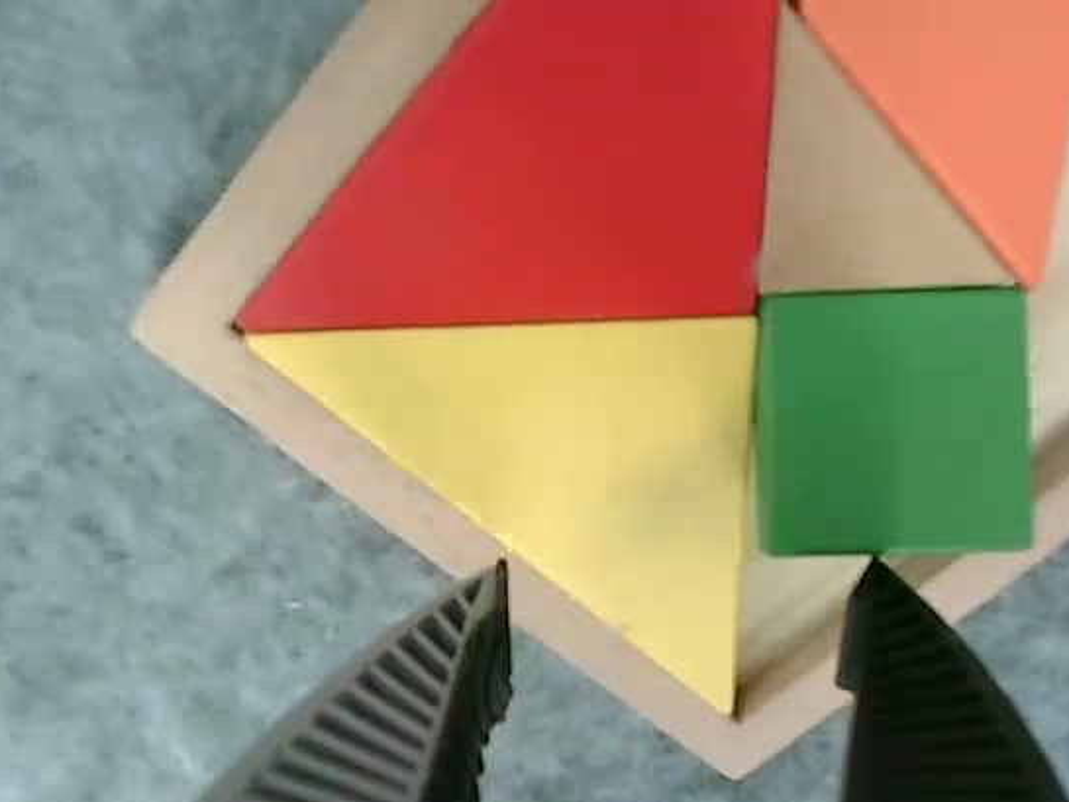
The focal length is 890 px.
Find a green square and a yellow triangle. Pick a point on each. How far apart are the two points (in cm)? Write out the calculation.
Green square: at (891, 397), depth: about 10.9 cm
Yellow triangle: at (591, 442), depth: about 12.2 cm
Gap in the image plane: about 3.7 cm
Depth gap = 12.2 - 10.9 = 1.3 cm
Distance = sqrt(gap in the image plane^2 + depth gap^2) = sqrt(3.7^2 + 1.3^2) = 3.9 cm
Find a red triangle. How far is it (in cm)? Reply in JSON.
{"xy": [573, 167], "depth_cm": 10.6}
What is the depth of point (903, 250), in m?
0.106
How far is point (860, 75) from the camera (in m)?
0.093
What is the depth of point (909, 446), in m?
0.110
